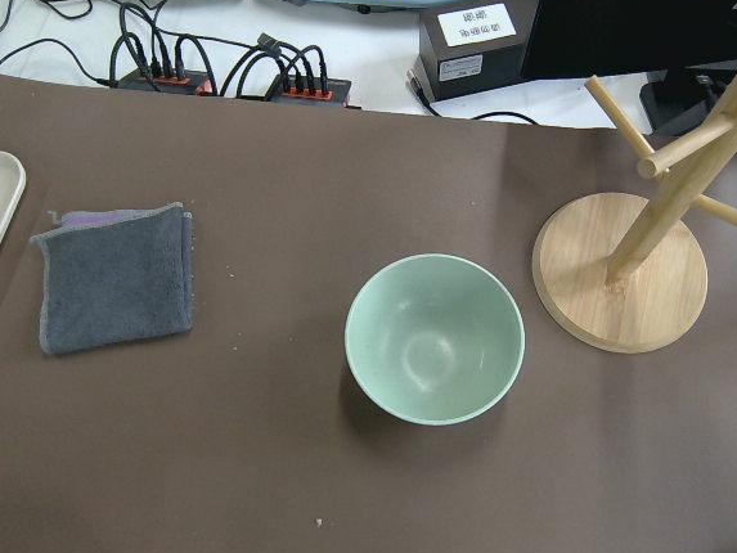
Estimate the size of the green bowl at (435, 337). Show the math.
Actual span ≈ 13.3 cm
Edges: (345, 339), (524, 339)
Apparent span = 524 - 345 = 179 px
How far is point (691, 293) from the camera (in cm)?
50.6
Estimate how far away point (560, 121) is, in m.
0.71
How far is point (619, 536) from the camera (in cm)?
44.3
